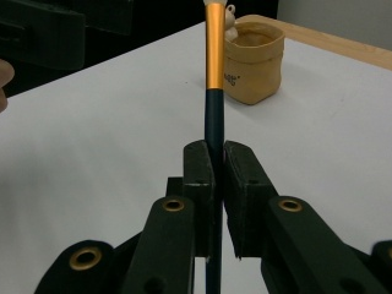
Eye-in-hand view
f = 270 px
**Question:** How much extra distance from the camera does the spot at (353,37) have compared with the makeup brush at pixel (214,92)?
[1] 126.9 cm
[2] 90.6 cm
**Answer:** 1

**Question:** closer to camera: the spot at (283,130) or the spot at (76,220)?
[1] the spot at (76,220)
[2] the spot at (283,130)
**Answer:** 1

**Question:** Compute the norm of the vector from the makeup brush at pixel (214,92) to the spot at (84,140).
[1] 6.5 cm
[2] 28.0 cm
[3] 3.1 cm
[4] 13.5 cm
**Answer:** 2

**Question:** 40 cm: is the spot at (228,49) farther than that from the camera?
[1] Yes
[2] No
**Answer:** 2

